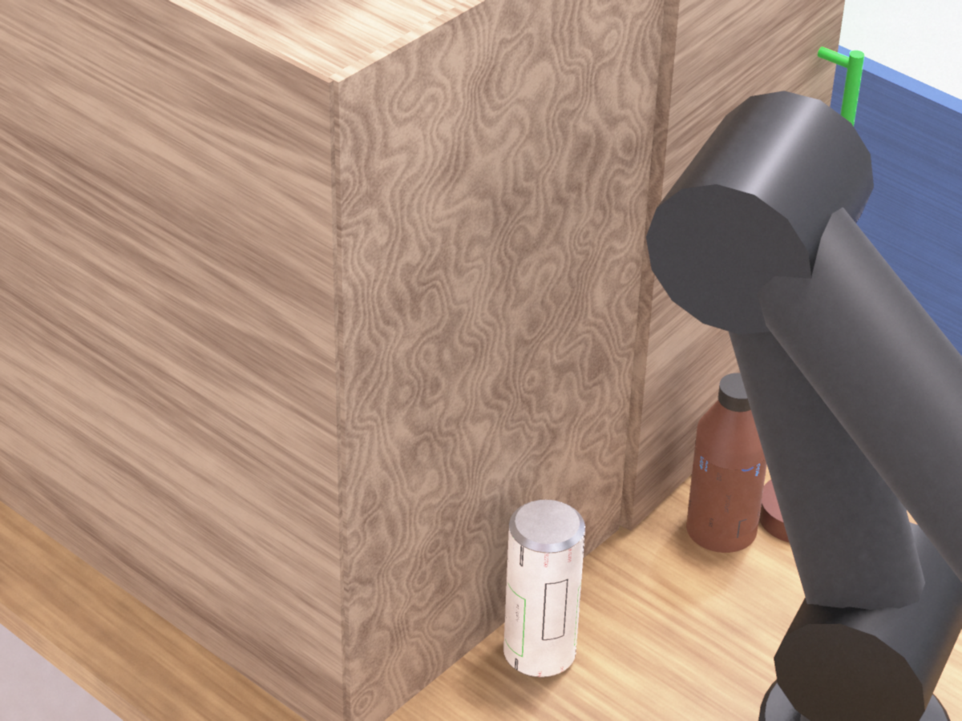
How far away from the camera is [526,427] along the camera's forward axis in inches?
61.64

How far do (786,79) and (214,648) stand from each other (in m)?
0.588

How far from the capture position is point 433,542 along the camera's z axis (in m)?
1.537

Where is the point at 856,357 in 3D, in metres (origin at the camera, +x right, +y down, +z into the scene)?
(0.212, -0.002, 1.269)

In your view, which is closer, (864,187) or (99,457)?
(864,187)

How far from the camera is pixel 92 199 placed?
1454mm

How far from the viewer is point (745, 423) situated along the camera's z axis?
166.8 cm

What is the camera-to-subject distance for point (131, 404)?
1.548 m

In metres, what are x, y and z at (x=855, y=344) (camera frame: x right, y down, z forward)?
(0.212, -0.009, 1.270)

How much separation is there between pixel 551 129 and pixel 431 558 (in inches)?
12.58

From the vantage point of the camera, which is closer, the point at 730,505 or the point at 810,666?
the point at 810,666

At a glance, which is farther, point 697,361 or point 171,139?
point 697,361

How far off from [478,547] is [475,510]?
0.039m

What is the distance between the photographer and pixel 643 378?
5.420 ft

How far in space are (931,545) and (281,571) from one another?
17.16 inches

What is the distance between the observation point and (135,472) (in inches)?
62.62

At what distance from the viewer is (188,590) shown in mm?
1620
